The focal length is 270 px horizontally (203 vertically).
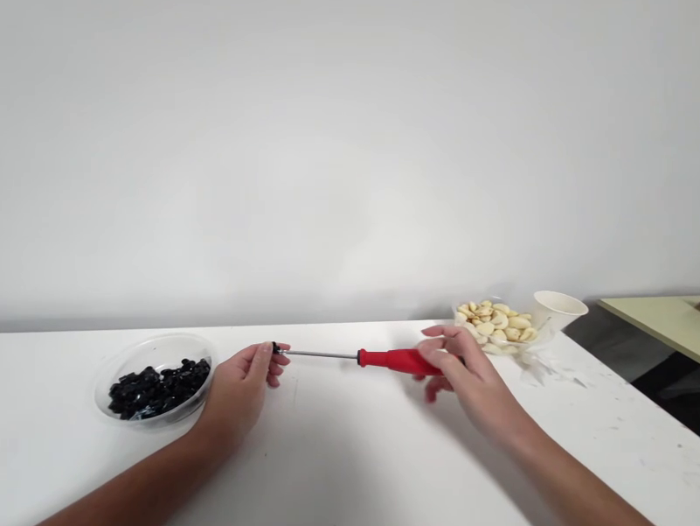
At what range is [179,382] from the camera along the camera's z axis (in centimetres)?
32.9

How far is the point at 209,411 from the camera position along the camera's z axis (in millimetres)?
285

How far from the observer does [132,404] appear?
11.96 inches

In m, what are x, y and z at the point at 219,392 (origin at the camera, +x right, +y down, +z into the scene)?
(-0.145, 0.189, 0.299)

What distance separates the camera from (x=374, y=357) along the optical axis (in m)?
0.35

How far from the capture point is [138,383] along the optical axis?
0.32 m

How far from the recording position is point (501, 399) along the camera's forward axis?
0.962ft

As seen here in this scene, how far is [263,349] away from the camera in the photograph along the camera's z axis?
0.36 meters

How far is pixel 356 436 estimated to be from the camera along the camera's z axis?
13.19 inches

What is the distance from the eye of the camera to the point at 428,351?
311 mm
